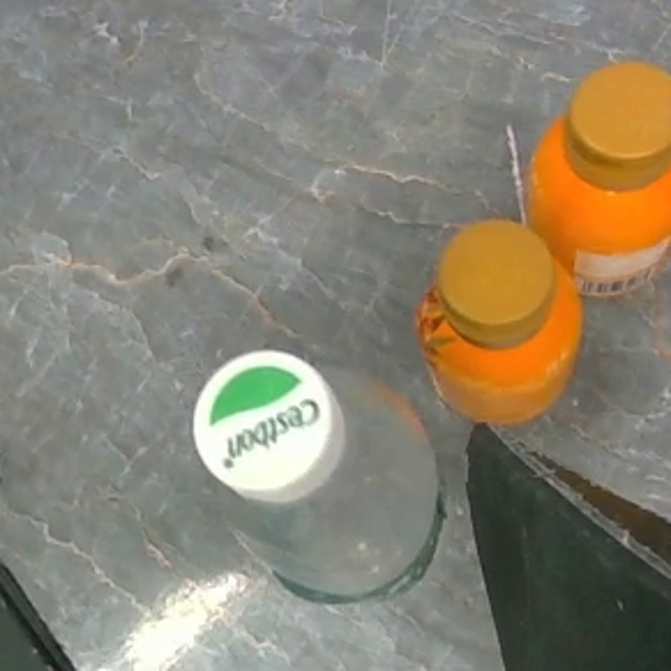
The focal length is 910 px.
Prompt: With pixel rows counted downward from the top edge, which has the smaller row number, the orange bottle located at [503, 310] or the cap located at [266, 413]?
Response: The orange bottle

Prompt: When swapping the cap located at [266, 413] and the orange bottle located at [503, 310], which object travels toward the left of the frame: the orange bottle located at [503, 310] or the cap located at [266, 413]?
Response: The orange bottle

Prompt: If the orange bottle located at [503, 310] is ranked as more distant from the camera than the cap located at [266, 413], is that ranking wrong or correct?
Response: Correct

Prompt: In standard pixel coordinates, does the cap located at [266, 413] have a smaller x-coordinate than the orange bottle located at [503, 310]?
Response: Yes

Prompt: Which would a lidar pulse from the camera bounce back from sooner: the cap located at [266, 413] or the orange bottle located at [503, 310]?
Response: The cap

